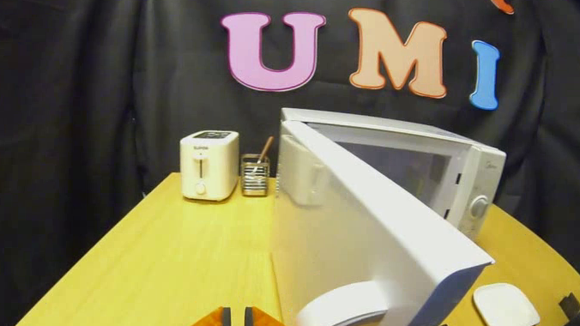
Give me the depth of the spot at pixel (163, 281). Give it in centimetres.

Looks like 32.9 centimetres.

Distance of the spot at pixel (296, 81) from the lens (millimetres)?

Approximately 818 millimetres.

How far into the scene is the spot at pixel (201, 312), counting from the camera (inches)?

The spot at pixel (201, 312) sits about 11.2 inches away.

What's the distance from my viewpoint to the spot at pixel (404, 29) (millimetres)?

Roughly 747 millimetres.

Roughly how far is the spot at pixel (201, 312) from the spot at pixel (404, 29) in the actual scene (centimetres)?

Roughly 98.6 centimetres.

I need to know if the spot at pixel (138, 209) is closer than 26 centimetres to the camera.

No.

